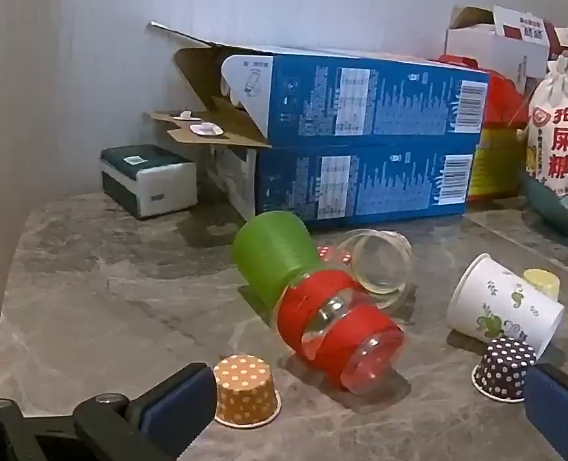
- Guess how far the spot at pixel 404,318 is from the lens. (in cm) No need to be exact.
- 43 cm
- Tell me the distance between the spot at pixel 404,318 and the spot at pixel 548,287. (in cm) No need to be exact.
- 14 cm
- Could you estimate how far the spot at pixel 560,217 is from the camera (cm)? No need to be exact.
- 58 cm
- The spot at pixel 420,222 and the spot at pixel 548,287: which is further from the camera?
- The spot at pixel 420,222
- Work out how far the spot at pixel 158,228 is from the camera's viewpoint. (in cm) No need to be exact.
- 60 cm
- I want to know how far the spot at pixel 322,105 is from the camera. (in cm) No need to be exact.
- 54 cm
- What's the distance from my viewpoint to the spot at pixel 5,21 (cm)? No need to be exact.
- 59 cm
